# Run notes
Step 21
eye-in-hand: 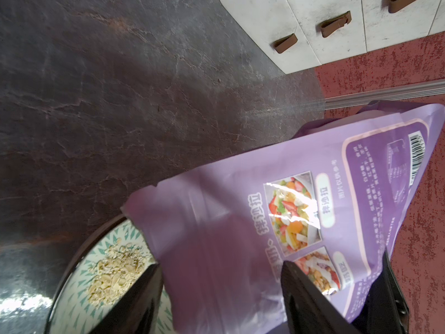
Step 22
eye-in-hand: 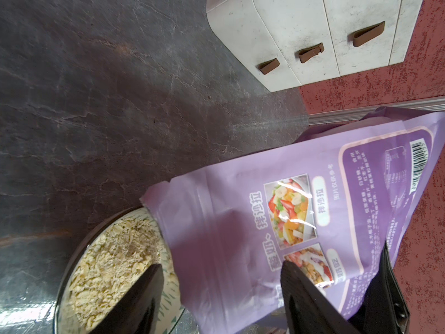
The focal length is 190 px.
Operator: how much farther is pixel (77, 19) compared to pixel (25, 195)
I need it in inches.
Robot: 0.9 inches.
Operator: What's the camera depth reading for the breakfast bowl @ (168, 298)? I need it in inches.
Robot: 7.2 inches.
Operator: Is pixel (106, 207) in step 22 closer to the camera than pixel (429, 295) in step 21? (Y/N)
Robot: Y.
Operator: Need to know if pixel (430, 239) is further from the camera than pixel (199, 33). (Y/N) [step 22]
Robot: Y.
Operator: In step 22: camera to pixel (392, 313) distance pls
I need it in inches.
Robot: 6.0 inches.
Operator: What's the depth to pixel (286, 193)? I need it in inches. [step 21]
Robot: 4.2 inches.
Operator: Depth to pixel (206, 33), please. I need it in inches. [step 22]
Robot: 11.3 inches.
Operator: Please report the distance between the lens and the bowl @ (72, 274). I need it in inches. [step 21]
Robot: 3.9 inches.
